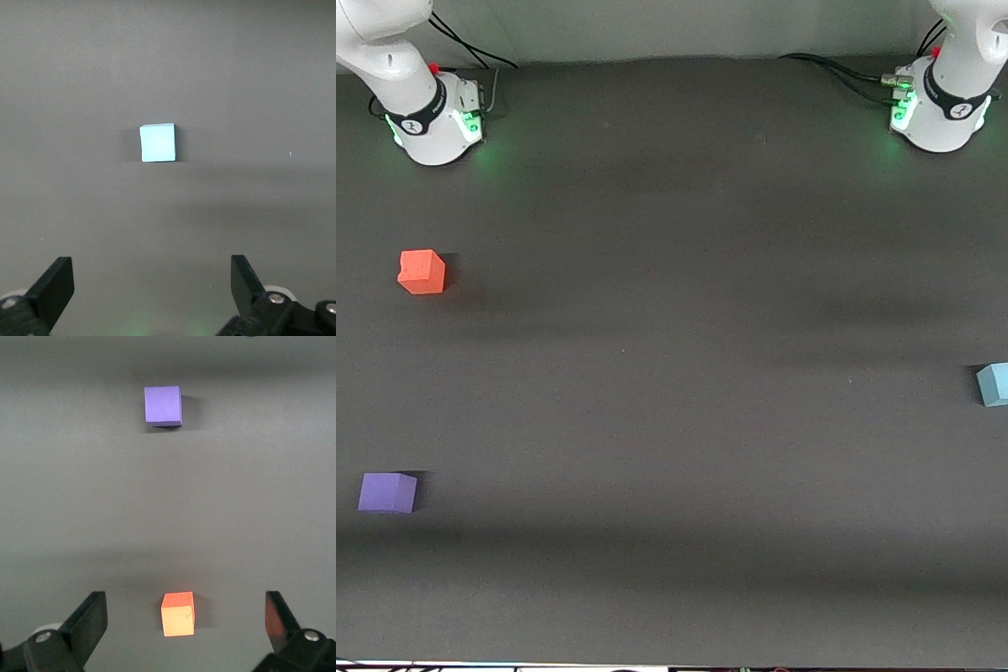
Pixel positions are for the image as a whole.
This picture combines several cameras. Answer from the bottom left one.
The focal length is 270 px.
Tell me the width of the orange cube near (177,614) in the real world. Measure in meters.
The estimated width of the orange cube near (177,614) is 0.066 m.
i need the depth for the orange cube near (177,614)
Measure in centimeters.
The camera sees the orange cube near (177,614) at a depth of 53.2 cm.
